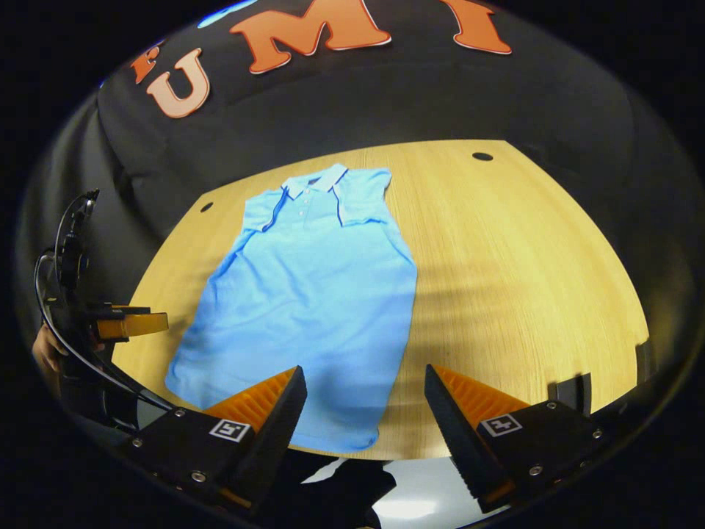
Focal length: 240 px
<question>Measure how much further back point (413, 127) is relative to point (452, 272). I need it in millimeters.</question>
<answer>265mm</answer>
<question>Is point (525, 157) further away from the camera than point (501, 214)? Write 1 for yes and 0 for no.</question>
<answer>1</answer>
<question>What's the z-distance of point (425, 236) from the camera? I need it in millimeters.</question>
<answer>320mm</answer>
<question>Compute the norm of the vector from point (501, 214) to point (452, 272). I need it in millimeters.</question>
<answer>159mm</answer>
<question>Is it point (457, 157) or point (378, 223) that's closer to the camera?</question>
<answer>point (378, 223)</answer>
